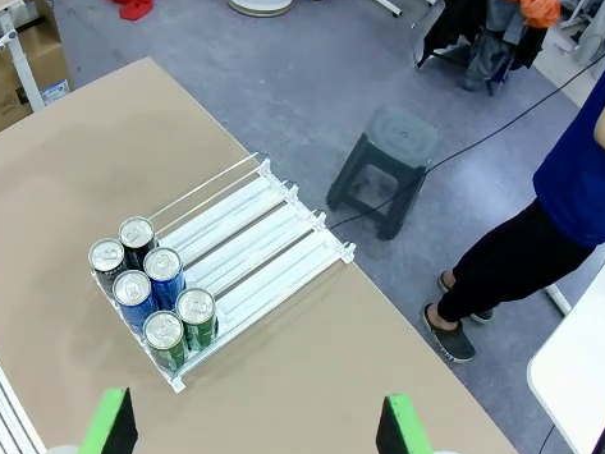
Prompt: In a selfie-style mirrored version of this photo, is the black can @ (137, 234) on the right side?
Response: Yes

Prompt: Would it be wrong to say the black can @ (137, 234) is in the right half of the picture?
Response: Yes

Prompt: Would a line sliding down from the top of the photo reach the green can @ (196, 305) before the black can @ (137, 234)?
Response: No

